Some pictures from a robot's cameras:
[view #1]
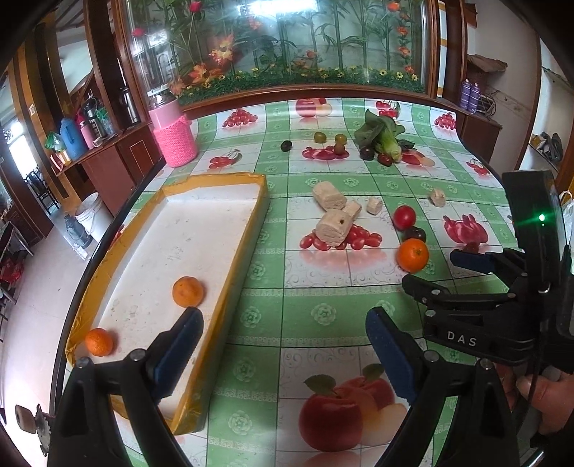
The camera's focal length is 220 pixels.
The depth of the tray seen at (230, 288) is 0.170 metres.
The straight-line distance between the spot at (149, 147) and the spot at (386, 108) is 1.359 metres.
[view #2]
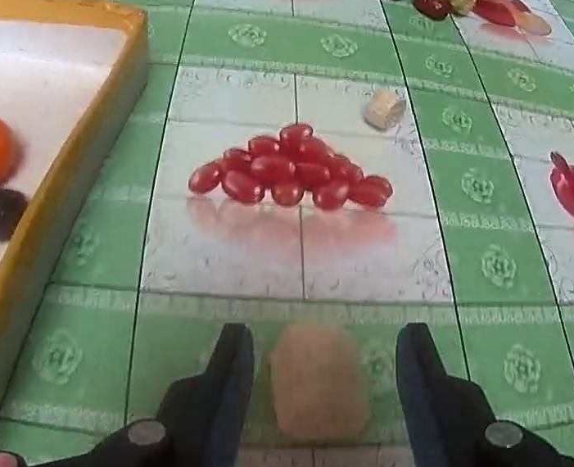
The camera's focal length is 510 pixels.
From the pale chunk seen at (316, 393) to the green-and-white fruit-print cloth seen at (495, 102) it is 0.220 metres.
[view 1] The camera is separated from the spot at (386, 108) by 0.435 metres.
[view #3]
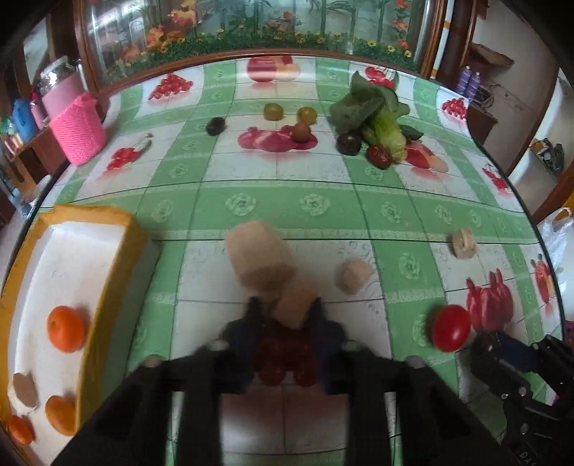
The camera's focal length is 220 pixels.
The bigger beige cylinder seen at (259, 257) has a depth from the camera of 0.114 metres.
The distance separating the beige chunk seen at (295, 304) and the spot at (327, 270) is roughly 0.041 metres.
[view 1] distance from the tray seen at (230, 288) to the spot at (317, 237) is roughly 0.124 metres
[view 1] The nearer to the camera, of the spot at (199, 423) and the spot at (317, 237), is the spot at (199, 423).
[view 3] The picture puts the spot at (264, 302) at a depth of 0.128 metres.
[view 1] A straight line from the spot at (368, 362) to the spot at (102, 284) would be 0.310 metres long.
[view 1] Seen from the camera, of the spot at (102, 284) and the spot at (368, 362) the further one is the spot at (102, 284).
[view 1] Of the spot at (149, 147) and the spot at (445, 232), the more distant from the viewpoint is the spot at (149, 147).
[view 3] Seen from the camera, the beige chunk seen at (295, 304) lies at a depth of 0.111 metres.
